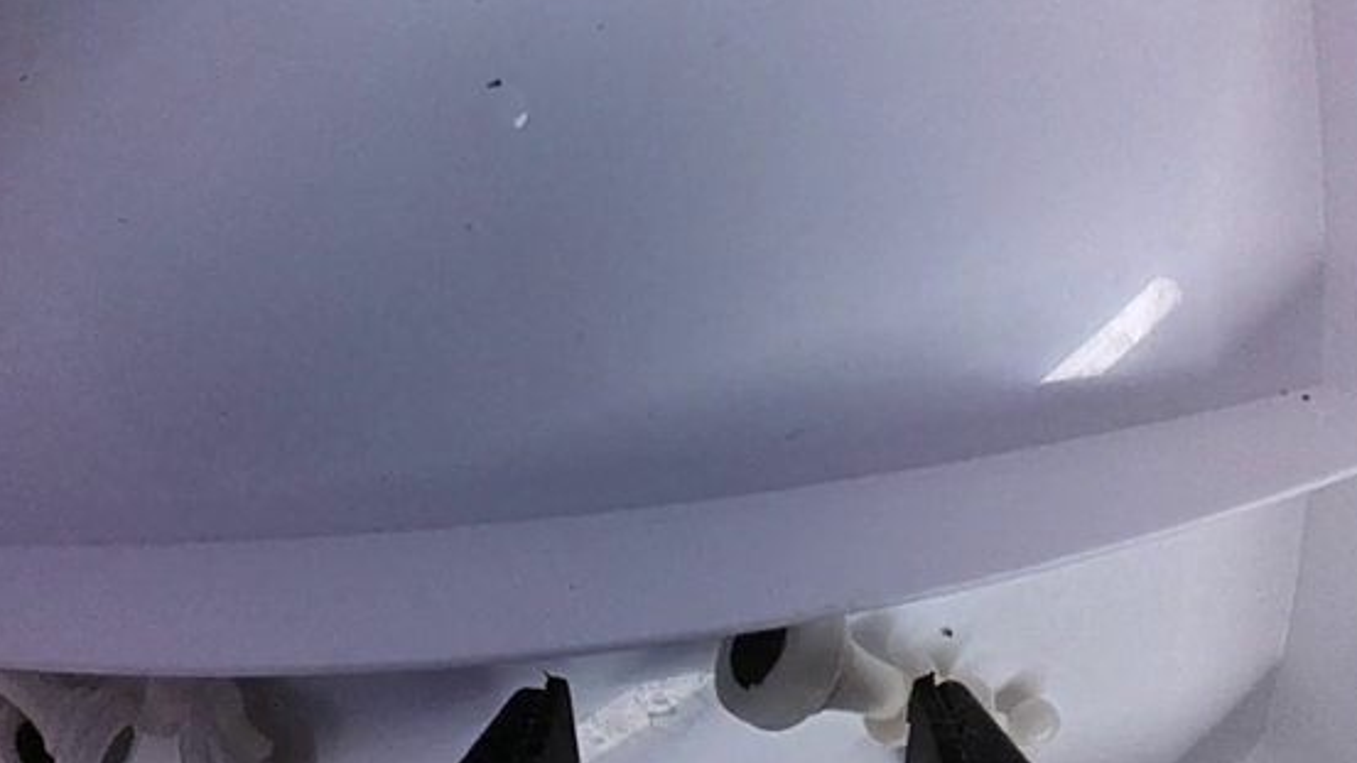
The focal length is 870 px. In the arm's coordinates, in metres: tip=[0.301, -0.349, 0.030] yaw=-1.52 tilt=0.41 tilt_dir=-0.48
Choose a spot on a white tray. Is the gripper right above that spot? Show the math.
White tray: pixel (678, 553)
Going straight down, the gripper lands at: (715, 666)
Gap right in the image ≈ -0.006 m
Gap up in the image ≈ 0.022 m
Image right, in the arm's axes = (cos(yaw), sin(yaw)) = (cos(-1.52), sin(-1.52)) = (0.051, -0.999)
Image up, in the arm's axes = (-sin(yaw), cos(yaw)) = (0.999, 0.051)
Move = gap right × image right + gap up × image up = -0.006 × (0.051, -0.999) + 0.022 × (0.999, 0.051) = (0.022, 0.007) m
New position = tip + move = (0.301, -0.349) + (0.022, 0.007) = (0.323, -0.342) m
Distance to move = √(0.022² + 0.007²) = 0.023 m
Lined up (within 0.02 m)? 0.023 ≥ 0.02, so no
